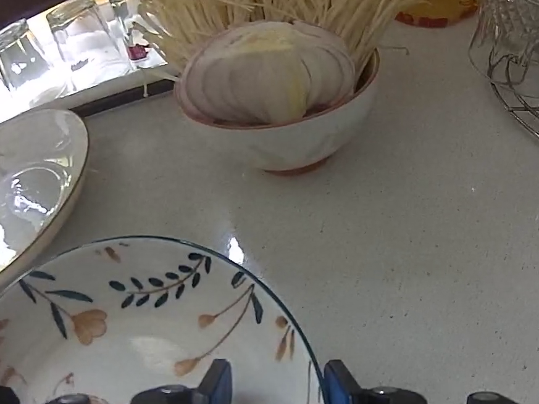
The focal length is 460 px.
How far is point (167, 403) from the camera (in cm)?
8.6
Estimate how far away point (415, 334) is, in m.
0.204
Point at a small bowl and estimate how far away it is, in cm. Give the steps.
Position in the image: (296, 147)
Edges: (214, 149), (373, 102)
Size in pixels = √((373 − 214)² + (149 − 102)²) = 166 px
Real size ≈ 8.6 cm
Distance = focal length × real size ÷ size in pixels = 460 × 8.6 ÷ 166 = 23.8 cm
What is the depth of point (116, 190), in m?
0.300
